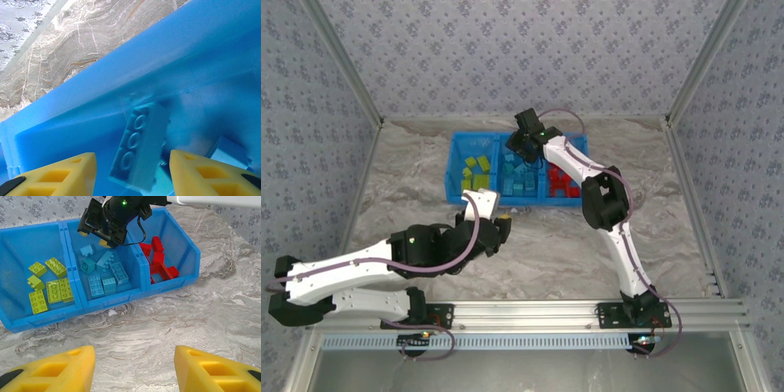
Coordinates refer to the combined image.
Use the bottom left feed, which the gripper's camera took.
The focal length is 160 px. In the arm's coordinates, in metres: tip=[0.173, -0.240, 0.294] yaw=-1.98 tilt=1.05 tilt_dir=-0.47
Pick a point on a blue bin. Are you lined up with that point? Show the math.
Blue bin: at (121, 301)
Where the gripper would land if lowered straight down: (119, 388)
Gap right in the image: about -0.007 m
Gap up in the image: about 0.180 m
Image right, in the arm's axes = (cos(yaw), sin(yaw)) = (cos(-1.98), sin(-1.98)) = (-0.398, -0.917)
Image up, in the arm's axes = (-sin(yaw), cos(yaw)) = (0.917, -0.398)
Move = gap right * image right + gap up * image up = -0.007 * (-0.398, -0.917) + 0.180 * (0.917, -0.398) = (0.168, -0.065) m
Goal = tip + move = (0.173, -0.240) + (0.168, -0.065) = (0.341, -0.305) m
Distance to move = sqrt(0.168^2 + (-0.065)^2) = 0.180 m
Lined up (within 0.02 m)? 0.180 >= 0.02, so no
